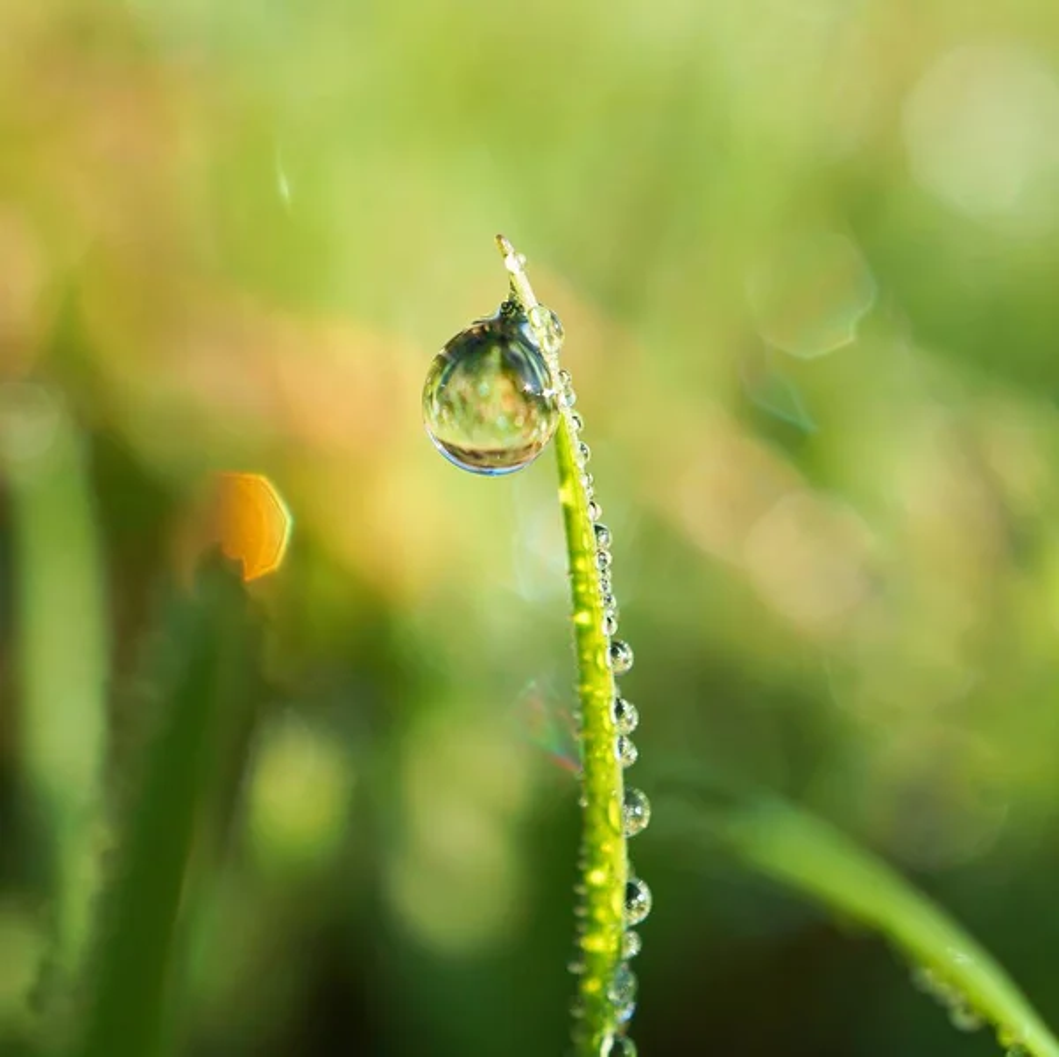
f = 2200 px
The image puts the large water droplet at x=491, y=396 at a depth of four centimetres.
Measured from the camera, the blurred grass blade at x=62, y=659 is five centimetres away.
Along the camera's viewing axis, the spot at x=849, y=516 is six centimetres out.
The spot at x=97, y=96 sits seven centimetres from the camera.
